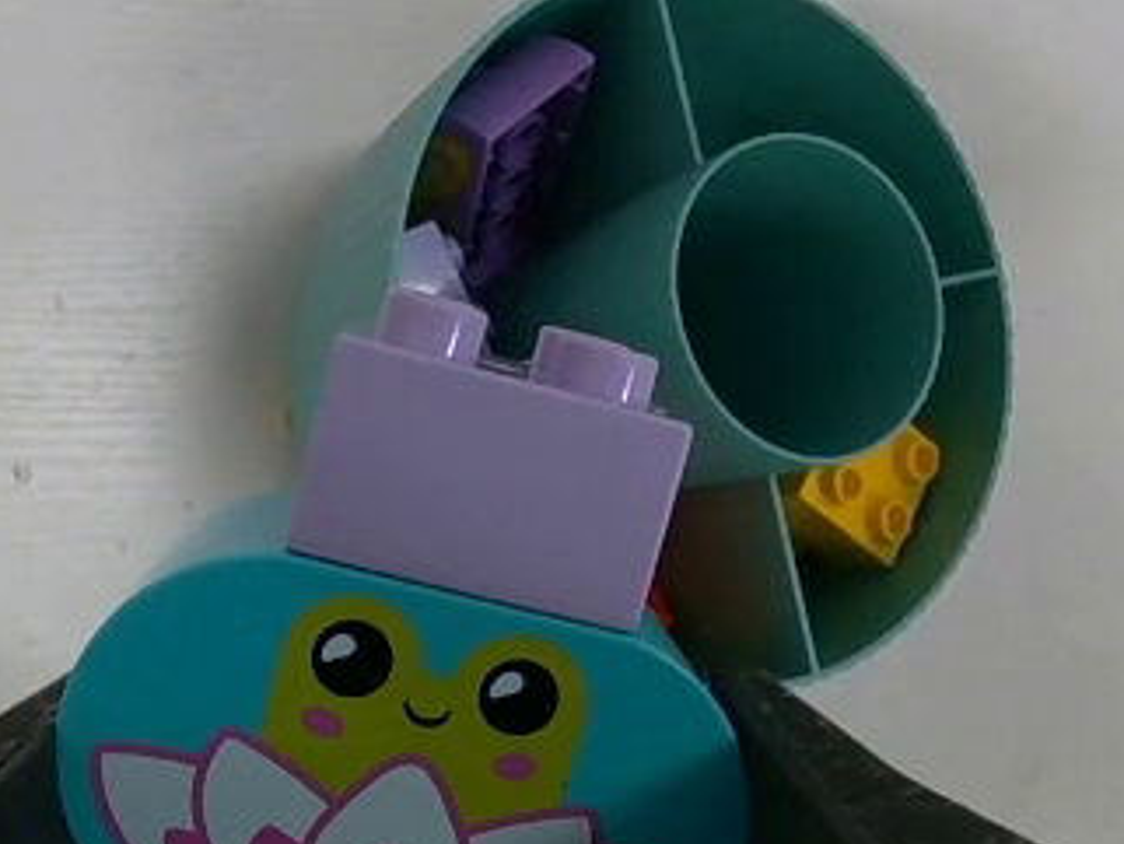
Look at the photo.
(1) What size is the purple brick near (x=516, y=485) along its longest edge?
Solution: 3.1 centimetres.
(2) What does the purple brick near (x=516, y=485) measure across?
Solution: 1.9 centimetres.
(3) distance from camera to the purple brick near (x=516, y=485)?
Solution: 11.6 centimetres.
